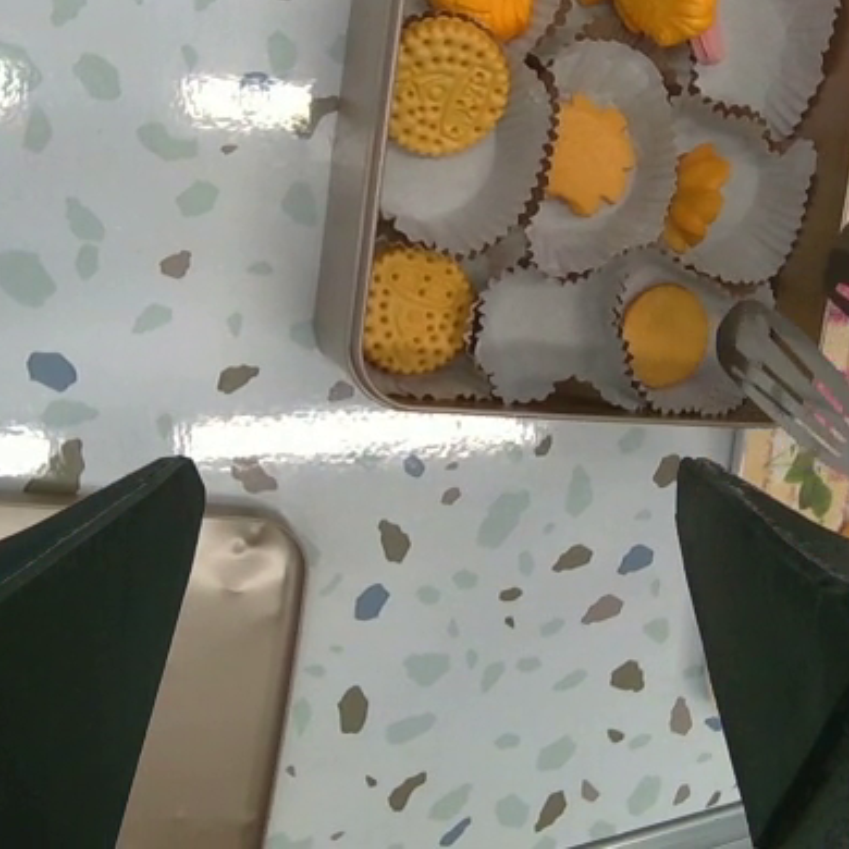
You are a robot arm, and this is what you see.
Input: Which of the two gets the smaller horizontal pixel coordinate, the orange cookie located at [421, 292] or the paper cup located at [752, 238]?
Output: The orange cookie
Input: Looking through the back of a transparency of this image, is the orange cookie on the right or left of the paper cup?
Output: Right
